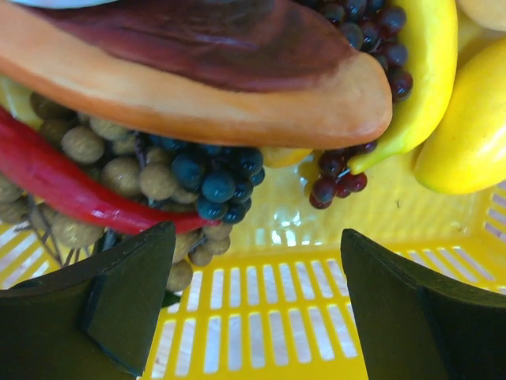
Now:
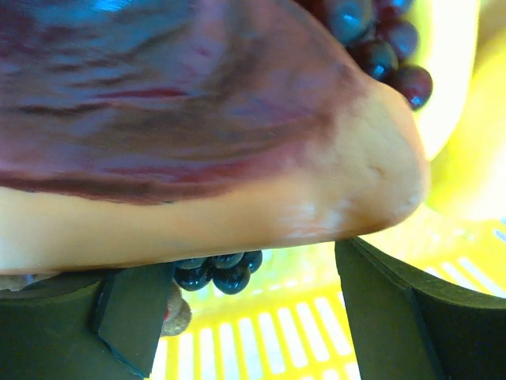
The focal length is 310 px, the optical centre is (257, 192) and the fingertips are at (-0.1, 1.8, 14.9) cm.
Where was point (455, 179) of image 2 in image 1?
[438, 157]
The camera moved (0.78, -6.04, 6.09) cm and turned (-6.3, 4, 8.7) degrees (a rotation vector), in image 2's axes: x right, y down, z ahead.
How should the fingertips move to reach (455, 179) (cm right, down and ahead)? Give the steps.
Match in image 1: (438, 157)
Lens distortion: small
Corrected for the turn = (438, 157) rotated by (6.3, -4, -8.7) degrees = (404, 99)
Parallax in y = 99 - 179 = -80 px
Pixels from centre = 99 - 192 = -93 px
Depth = (focal length · move down - pixels from centre · move ahead) / parallax = (310 · (-6.04) - (-93) · 6.09) / (-80) = (-1872.4 - (-566.37)) / (-80) = -1306.03 / (-80) = 16.3 cm
Right of the camera = (x - centre x) · depth / focal length = (455 - 257) · 16.3 / 310 = 10.4 cm
Down from the camera = (y - centre y) · depth / focal length = (179 - 192) · 16.3 / 310 = -0.7 cm
From the fingertips = (right, down, depth) - fingertips = (10.4, -0.7, 16.3) - (-0.1, 1.8, 14.9) = (10.5, -2.5, 1.4) cm
Is that point where the fingertips would close? no
